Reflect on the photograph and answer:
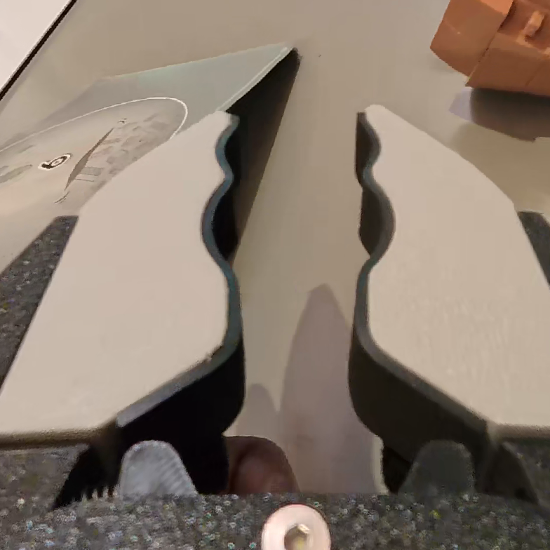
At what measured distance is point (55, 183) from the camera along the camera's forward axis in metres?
0.200

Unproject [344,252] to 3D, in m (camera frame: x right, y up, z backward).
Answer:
(0.023, 0.010, -0.187)

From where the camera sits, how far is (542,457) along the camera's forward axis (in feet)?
0.211

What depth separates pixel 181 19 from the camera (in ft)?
0.988

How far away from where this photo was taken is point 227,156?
4.45 inches

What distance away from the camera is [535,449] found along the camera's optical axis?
0.214 ft

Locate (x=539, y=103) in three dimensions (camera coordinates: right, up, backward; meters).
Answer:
(0.088, 0.057, -0.175)

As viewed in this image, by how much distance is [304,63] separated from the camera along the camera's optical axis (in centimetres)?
23.6

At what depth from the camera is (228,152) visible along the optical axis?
11.3cm

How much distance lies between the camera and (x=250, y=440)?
17.3 centimetres

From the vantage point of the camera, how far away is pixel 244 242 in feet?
0.684
